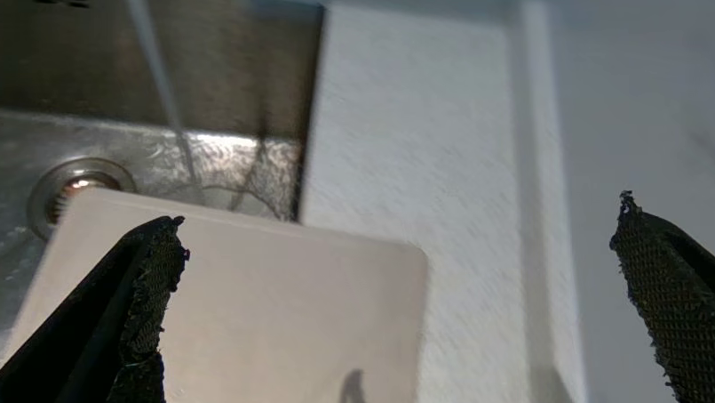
Between the surface at (x=671, y=284) and the surface at (x=603, y=25), which is further from where the shot was taken?
Answer:
the surface at (x=603, y=25)
Measure how far the surface at (x=321, y=73) and the surface at (x=186, y=4) are from each other.
Answer:
about 0.163 metres
camera to the surface at (x=186, y=4) longer than camera to the surface at (x=224, y=298)?
Answer:
yes
Tell me the distance from the camera to the surface at (x=282, y=2).
Answer:
about 0.550 metres
Identify the one closer to the camera: the surface at (x=321, y=73) or the surface at (x=545, y=135).
Answer:
the surface at (x=545, y=135)
dist the surface at (x=603, y=25) to the surface at (x=671, y=284)?
Answer:
about 0.332 metres
